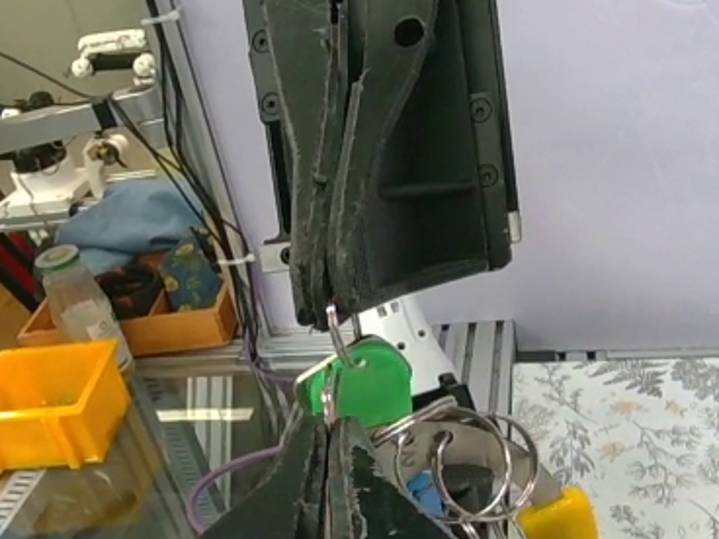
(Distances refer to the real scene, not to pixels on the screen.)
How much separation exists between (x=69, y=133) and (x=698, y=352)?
679mm

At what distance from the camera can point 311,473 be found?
107 mm

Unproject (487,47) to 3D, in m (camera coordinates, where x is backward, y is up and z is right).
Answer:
(-0.218, 0.061, 0.035)

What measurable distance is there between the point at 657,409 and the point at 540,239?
20.7cm

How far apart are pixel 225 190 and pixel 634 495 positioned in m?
0.493

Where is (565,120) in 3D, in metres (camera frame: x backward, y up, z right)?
(-0.726, 0.137, 0.190)

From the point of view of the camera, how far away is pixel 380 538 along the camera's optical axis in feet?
0.273

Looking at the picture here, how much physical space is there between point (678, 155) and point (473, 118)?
1.886ft

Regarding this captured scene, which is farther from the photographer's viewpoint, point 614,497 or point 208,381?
point 208,381

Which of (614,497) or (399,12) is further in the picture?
(614,497)

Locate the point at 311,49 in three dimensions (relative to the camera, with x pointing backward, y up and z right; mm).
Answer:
(-200, 56, -12)

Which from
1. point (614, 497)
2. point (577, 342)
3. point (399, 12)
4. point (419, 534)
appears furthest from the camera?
point (577, 342)

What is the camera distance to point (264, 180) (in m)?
0.806

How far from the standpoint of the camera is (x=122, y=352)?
0.851 m

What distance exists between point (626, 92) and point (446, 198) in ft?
1.818

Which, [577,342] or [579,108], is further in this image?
[577,342]

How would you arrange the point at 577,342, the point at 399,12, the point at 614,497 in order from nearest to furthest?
the point at 399,12, the point at 614,497, the point at 577,342

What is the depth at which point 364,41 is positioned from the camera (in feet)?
0.649

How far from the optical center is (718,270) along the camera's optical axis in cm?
77.1

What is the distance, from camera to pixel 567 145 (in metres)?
0.738

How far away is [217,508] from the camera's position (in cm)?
67.8

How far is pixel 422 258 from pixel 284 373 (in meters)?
0.657

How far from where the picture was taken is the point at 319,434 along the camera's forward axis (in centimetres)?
12.8
